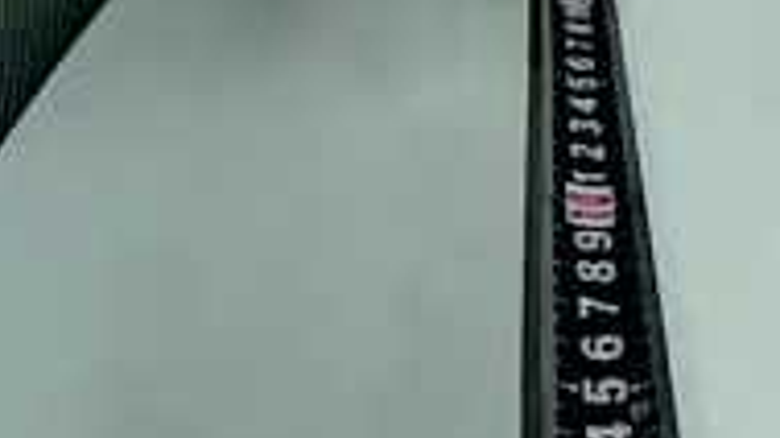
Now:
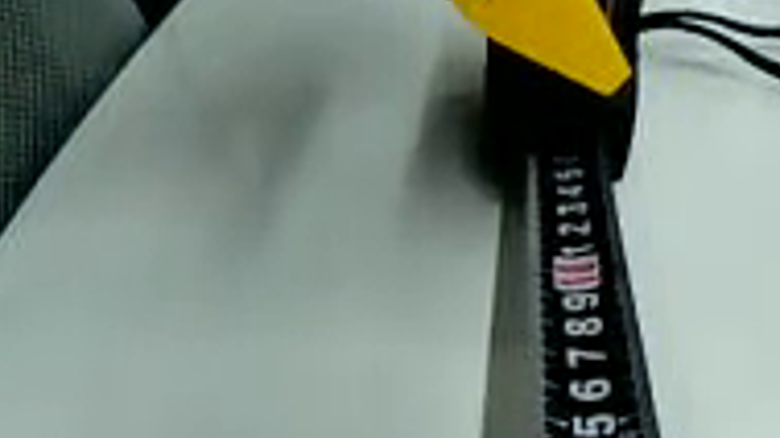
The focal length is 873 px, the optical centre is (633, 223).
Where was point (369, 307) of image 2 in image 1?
[408, 48]
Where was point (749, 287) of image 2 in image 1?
[741, 13]
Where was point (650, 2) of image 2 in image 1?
out of view
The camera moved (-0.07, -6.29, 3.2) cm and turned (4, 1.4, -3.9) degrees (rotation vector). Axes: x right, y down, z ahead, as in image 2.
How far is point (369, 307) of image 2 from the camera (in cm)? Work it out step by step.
Same point in image 1: (408, 48)
Lens distortion: too large to triangulate
Estimated depth: about 22.7 cm
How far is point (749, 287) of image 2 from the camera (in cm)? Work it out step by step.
Same point in image 1: (741, 13)
Lens distortion: small
With the camera's turn undone = (741, 13) rotated by (-4, -1.4, 3.9) degrees = (730, 84)
Disparity in y = 84 - 287 = -203 px
Pixels from centre = 84 - 223 = -139 px
Depth = (focal length * move down - pixels from centre * move ahead) / disparity = (873 * (-6.29) - (-139) * 3.2) / (-203) = (-5491.17 - (-444.8)) / (-203) = -5046.37 / (-203) = 24.9 cm
